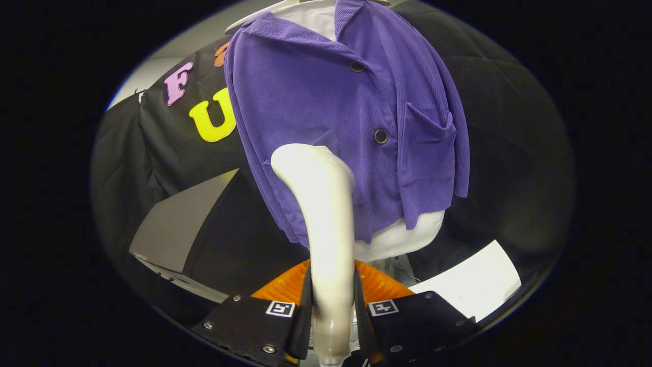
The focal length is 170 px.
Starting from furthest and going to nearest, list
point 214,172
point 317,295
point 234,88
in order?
point 214,172 > point 234,88 > point 317,295

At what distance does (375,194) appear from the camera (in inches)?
10.52

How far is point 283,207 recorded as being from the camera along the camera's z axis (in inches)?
12.14

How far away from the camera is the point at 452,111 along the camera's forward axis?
0.669 ft

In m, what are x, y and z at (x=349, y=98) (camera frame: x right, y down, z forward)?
(0.027, -0.151, 0.204)

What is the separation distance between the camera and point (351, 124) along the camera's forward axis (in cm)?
22.5

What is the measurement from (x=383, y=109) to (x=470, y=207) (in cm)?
77.3

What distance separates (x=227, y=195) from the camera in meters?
0.301

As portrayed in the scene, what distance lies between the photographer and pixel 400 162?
0.228 metres

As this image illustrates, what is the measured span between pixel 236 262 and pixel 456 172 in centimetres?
48.6

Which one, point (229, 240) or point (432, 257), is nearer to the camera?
point (229, 240)

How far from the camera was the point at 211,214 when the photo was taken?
236 mm

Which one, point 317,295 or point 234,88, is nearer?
point 317,295

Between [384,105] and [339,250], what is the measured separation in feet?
0.713

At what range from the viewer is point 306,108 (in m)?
0.217

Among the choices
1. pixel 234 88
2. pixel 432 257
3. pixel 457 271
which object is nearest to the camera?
pixel 234 88

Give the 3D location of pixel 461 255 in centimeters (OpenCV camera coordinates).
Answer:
(82.1, 46.6, 72.2)

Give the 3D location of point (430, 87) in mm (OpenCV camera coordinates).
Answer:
(156, -183, 176)

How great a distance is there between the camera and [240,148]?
2.519 ft

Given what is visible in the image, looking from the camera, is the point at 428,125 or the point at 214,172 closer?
the point at 428,125

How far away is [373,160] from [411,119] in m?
0.093

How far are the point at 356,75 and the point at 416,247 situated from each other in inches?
16.93

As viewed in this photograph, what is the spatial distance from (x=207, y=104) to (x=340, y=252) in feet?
3.338
